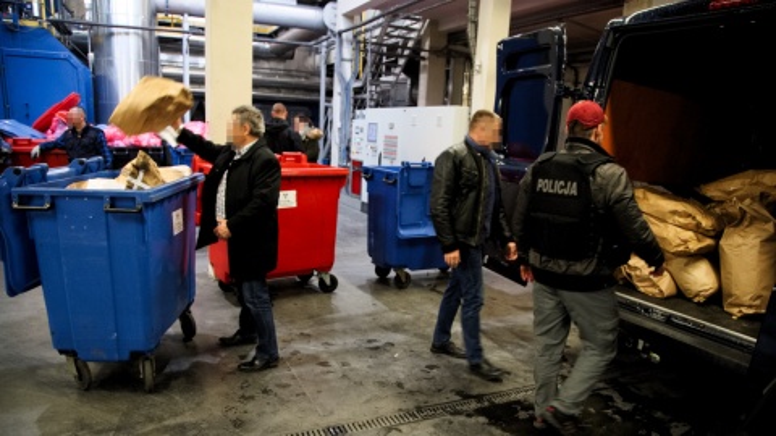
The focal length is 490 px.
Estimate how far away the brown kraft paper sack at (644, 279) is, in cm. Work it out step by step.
Edges: (621, 266), (676, 294)
Physical size ≈ 38.8 cm
Size in pixels = sqrt((676 - 621)^2 + (294 - 266)^2) = 62 px
Distance = focal length * physical size / size in pixels = 490 * 38.8 / 62 = 306.6 cm
